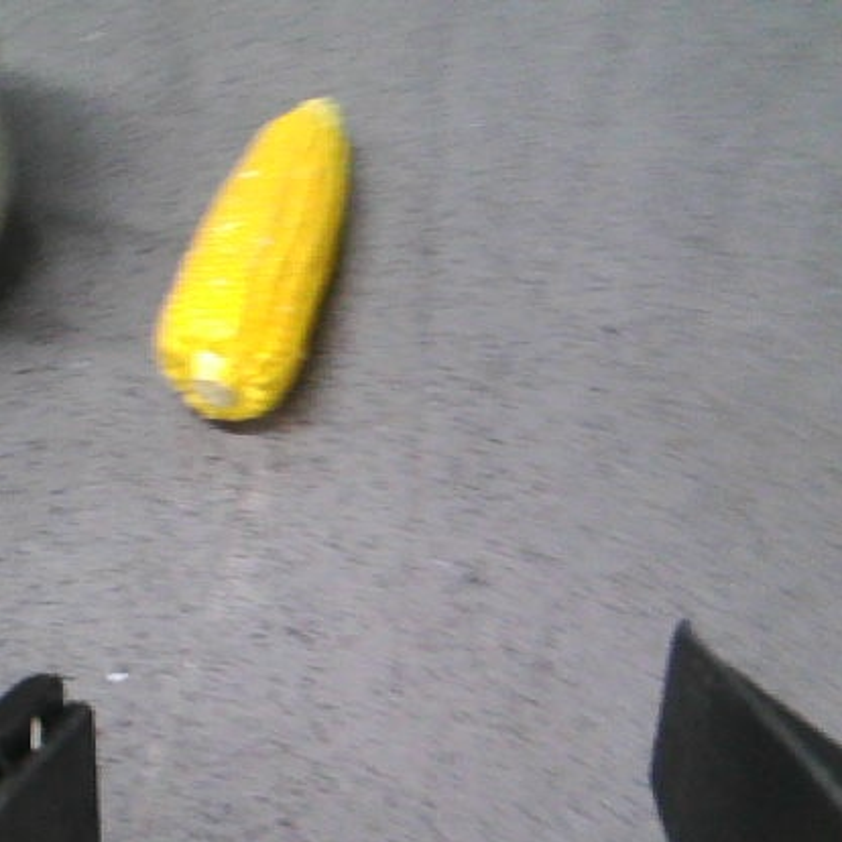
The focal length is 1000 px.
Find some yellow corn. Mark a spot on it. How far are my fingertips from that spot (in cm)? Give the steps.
Where the fingertips would meet: at (375, 739), depth ≈ 11.7 cm
Yellow corn: at (255, 273), depth ≈ 35.7 cm
Forward = object depth - fingertip depth = 35.7 - 11.7 = 24.0 cm
Right of the fingertips ≈ -3.7 cm
Down from the fingertips ≈ -10.0 cm
Total distance = √(forward² + right² + down²) = √(24.0² + (-3.7)² + (-10.0)²) = 26.3 cm
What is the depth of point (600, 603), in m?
0.332
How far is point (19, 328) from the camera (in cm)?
40.1
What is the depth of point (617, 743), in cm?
30.2
